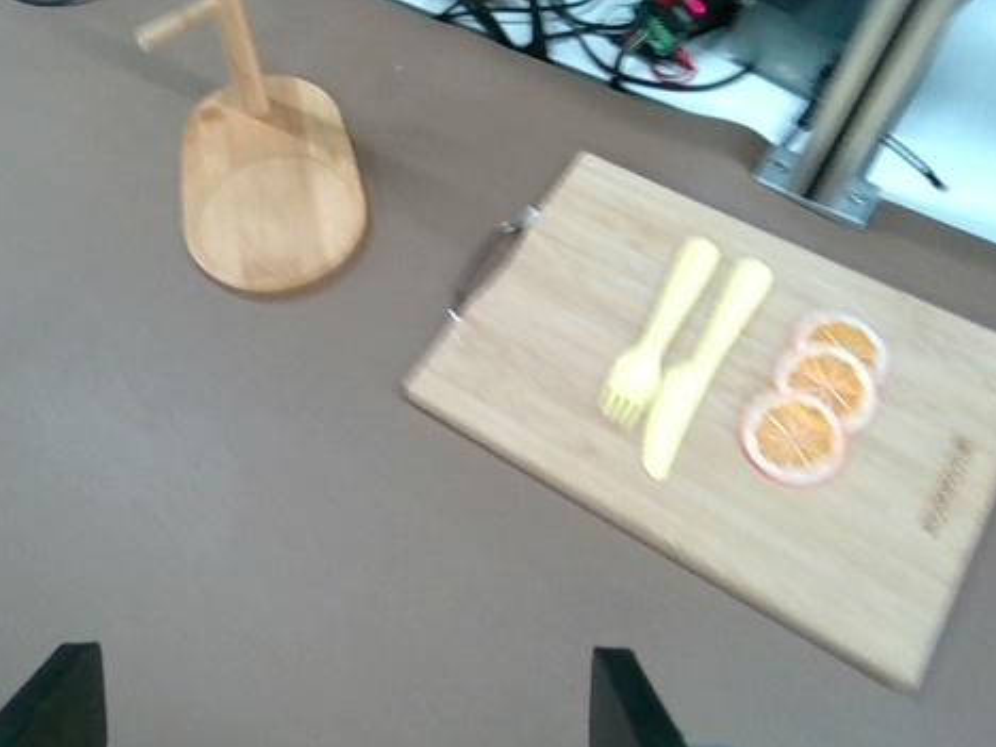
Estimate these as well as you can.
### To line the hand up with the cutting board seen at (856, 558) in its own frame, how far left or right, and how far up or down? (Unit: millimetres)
right: 269mm and down: 64mm

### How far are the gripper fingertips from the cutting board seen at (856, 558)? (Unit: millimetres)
403mm

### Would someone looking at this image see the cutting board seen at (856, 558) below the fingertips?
no

